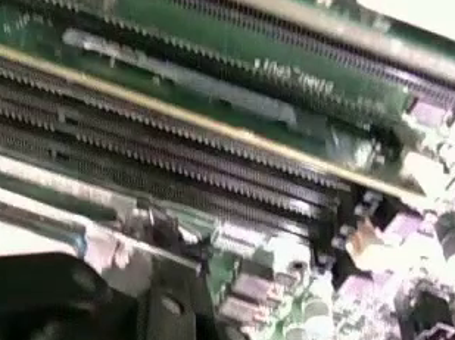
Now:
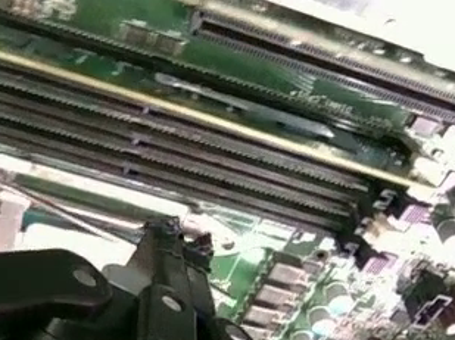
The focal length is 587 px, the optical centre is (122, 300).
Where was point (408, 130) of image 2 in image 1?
[407, 117]
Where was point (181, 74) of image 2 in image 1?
[109, 34]
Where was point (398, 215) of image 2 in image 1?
[384, 226]
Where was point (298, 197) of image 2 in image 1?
[266, 196]
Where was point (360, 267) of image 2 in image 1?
[336, 286]
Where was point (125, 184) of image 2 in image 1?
[57, 169]
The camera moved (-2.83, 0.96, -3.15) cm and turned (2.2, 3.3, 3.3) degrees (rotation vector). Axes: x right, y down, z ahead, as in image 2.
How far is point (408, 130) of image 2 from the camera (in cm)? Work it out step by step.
Same point in image 1: (407, 117)
Lens distortion: small
Without the rotation = (407, 117) rotated by (-2.2, -3.3, -3.3) degrees = (354, 131)
Disparity in x = 354 - 408 = -54 px
Pixels from centre = 354 - 122 = 232 px
Depth = (focal length · move right - pixels from centre · move ahead) / disparity = (587 · (-2.83) - 232 · (-3.15)) / (-54) = (-1661.21 - (-730.8)) / (-54) = -930.41 / (-54) = 17.2 cm
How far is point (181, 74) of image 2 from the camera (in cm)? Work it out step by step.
Same point in image 1: (109, 34)
Lens distortion: small
Without the rotation = (109, 34) rotated by (-2.2, -3.3, -3.3) degrees = (61, 62)
Disparity in x = 61 - 181 = -120 px
Pixels from centre = 61 - 122 = -61 px
Depth = (focal length · move right - pixels from centre · move ahead) / disparity = (587 · (-2.83) - (-61) · (-3.15)) / (-120) = (-1661.21 - 192.15) / (-120) = -1853.36 / (-120) = 15.4 cm
